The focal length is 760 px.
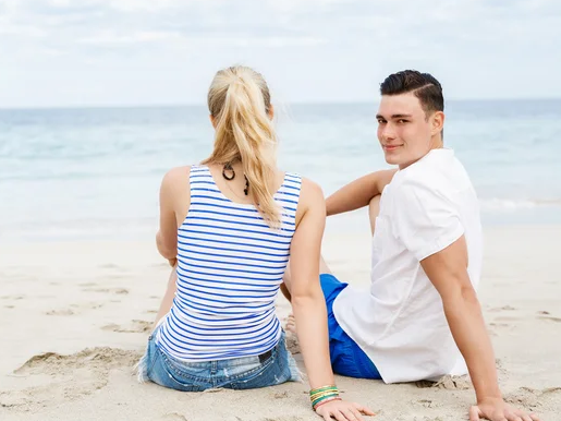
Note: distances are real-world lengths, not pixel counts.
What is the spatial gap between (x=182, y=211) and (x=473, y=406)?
1.30 m

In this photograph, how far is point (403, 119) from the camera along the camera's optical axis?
10.2 feet

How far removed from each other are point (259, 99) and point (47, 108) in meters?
36.5

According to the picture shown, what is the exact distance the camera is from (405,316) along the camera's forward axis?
3102 millimetres

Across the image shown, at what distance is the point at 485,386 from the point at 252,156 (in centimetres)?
121

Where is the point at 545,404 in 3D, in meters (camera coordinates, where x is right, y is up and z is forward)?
(1.06, -0.78, 3.07)

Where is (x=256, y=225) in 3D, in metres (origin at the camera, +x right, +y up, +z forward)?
(-0.09, -0.05, 2.85)

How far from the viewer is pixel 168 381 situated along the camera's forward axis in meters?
3.18

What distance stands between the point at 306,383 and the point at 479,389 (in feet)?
2.56

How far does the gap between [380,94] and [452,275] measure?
872 millimetres

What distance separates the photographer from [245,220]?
9.34 feet

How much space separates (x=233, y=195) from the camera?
9.37 ft

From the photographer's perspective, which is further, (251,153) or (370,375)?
(370,375)

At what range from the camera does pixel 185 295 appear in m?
2.97

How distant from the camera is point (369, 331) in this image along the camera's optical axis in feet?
10.6

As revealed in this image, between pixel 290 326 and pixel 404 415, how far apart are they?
1214mm

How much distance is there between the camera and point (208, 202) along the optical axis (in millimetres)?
2848

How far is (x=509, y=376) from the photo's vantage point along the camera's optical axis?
348 centimetres

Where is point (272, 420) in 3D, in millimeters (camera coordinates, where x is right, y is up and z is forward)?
(-28, -775, 2824)
